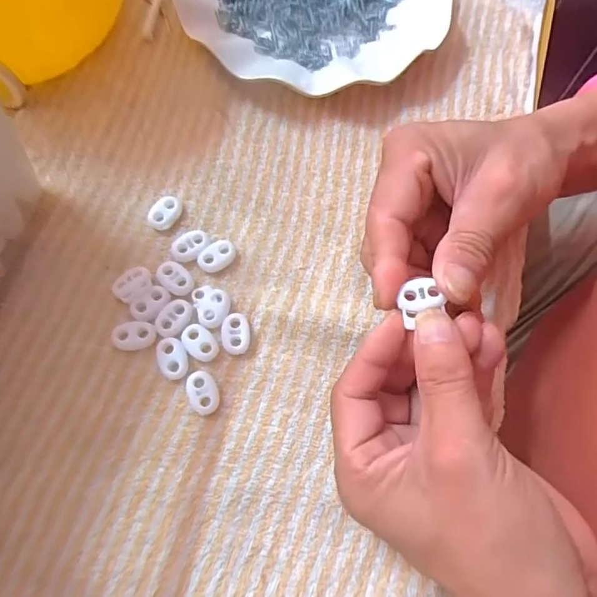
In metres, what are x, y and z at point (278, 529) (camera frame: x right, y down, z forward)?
(-0.009, 0.111, 0.233)

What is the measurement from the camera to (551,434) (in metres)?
0.244

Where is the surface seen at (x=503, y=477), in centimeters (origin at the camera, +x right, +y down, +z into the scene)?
(7.0, 6.1, 16.6)

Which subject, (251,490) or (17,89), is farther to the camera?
(17,89)

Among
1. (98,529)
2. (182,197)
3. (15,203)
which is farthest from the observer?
(182,197)

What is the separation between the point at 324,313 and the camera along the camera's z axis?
0.263 meters

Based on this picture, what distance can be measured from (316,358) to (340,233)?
77mm

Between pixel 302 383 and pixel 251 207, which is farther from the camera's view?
pixel 251 207

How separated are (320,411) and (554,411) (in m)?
0.120

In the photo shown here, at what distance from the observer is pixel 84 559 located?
225 millimetres

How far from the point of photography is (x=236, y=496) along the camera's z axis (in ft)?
0.775

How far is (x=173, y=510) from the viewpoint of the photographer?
23.2 centimetres

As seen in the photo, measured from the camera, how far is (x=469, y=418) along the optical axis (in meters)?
0.179

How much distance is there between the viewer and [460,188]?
226 millimetres

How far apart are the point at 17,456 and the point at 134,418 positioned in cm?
5.8

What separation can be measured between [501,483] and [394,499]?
0.043m

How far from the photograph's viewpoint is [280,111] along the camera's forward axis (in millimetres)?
315

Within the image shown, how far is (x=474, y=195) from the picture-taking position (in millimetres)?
218

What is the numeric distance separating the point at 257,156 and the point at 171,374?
145mm

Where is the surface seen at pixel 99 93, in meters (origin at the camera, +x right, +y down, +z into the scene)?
(-0.129, -0.133, 0.315)

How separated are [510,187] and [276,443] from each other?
0.163 m

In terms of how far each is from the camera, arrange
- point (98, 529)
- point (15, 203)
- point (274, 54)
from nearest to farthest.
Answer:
point (98, 529) < point (15, 203) < point (274, 54)

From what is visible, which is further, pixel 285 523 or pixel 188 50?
pixel 188 50
